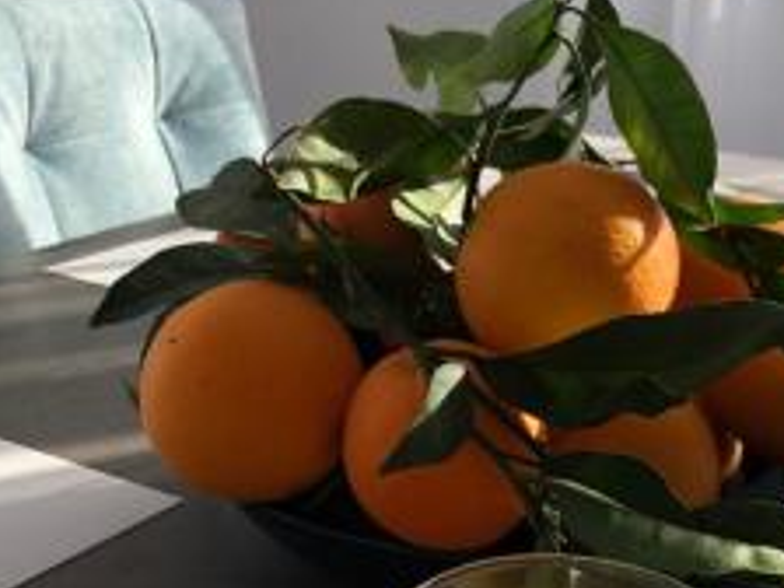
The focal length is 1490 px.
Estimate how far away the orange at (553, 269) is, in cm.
51.8
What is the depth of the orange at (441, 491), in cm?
51.7
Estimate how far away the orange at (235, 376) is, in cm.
54.8
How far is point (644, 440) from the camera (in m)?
0.54
